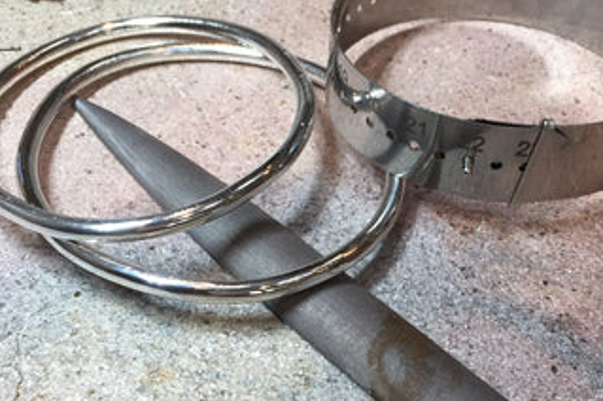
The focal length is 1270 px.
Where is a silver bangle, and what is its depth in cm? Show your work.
Position in the image: (169, 282)
Edges: (25, 131), (350, 263)
Size in pixels = sqrt((350 - 25)**2 + (263 - 131)**2) = 351 px
Real size ~ 6.5 cm
Distance from the camera = focal length * real size / size in pixels = 1270 * 6.5 / 351 = 23.5 cm
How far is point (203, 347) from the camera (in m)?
0.232
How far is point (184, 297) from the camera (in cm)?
22.9
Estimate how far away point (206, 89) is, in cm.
27.6
